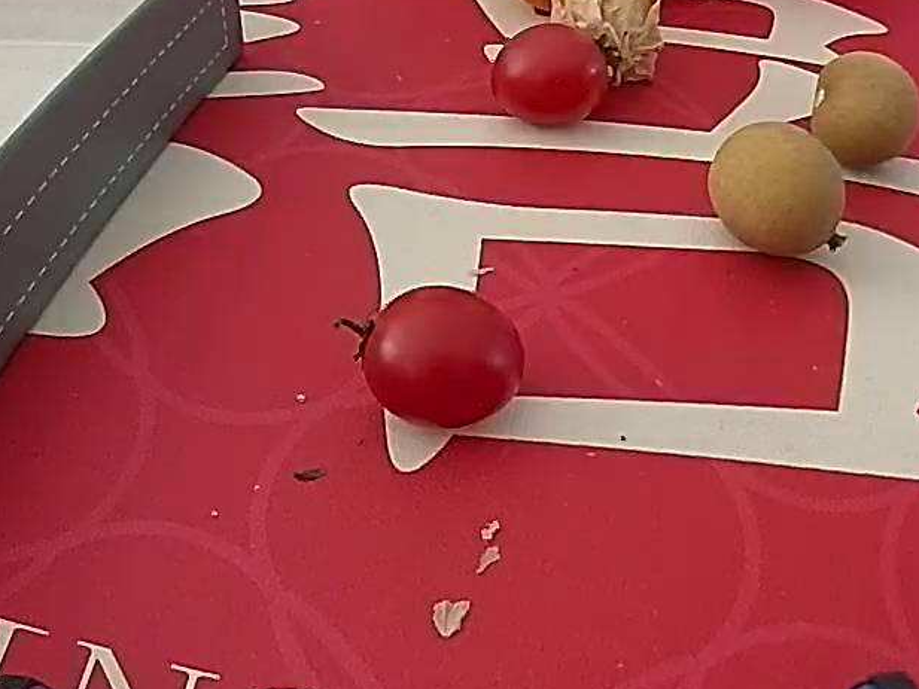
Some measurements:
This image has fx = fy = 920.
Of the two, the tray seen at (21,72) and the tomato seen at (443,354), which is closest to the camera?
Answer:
tomato
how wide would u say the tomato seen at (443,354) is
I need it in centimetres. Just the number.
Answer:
2.3
